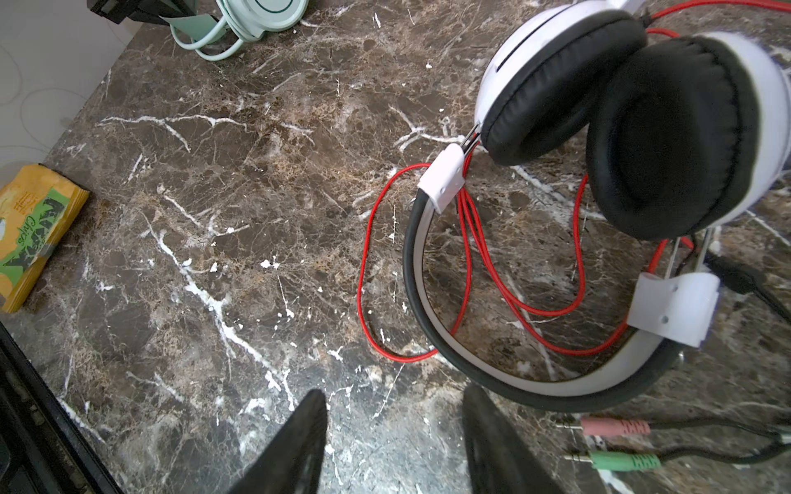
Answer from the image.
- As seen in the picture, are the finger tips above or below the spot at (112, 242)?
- below
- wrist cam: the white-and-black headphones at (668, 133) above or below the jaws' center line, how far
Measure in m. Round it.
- 0.07 metres up
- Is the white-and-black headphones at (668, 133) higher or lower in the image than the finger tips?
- higher
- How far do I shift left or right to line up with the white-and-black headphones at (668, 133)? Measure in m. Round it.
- 0.14 metres to the right
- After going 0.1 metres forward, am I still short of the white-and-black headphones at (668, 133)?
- no
